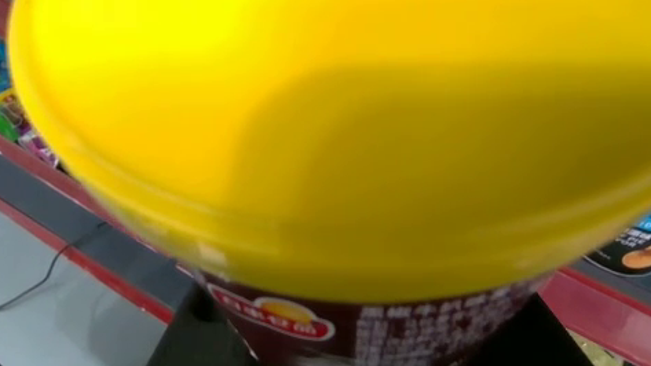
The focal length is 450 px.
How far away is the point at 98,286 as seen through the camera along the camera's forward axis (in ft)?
3.847

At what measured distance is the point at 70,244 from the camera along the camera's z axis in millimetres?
1126

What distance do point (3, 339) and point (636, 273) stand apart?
4.443 feet

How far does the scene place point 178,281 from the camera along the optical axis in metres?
1.079

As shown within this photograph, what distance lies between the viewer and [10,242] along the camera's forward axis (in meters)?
1.221

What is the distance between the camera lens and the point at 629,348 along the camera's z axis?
0.283 meters

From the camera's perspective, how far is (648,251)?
0.251m

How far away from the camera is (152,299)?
107.1 centimetres

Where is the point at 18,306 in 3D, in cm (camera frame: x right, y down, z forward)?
(-80.8, 32.4, 115.1)

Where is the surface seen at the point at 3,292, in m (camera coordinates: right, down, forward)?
(-0.854, 0.290, 1.160)

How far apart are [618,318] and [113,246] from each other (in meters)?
1.109

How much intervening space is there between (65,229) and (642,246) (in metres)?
1.232

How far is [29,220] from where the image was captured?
45.95 inches

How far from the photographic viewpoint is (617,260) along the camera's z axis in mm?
265

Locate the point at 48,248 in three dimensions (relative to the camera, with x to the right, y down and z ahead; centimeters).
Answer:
(-76.3, 18.1, 121.7)
